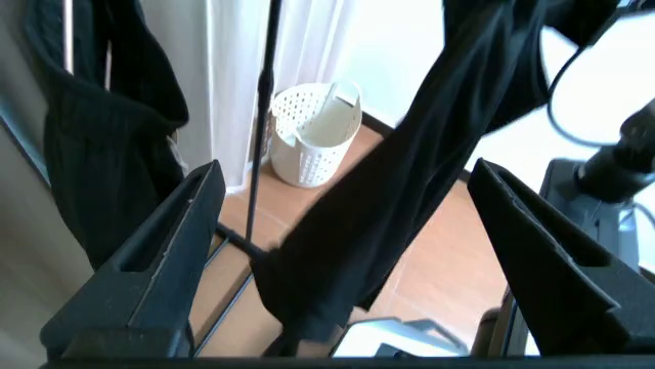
depth reading for the spot at pixel (442, 299) - 1.40 meters.
true distance the spot at pixel (442, 299) to the spot at pixel (401, 316) - 0.21 meters.
depth reading for the spot at pixel (290, 112) - 1.56 meters.
range to the spot at pixel (199, 319) - 1.14 meters.
farther from lens, the spot at pixel (239, 353) or the spot at pixel (299, 198) - The spot at pixel (299, 198).
the spot at pixel (401, 316) z-depth - 1.31 meters.
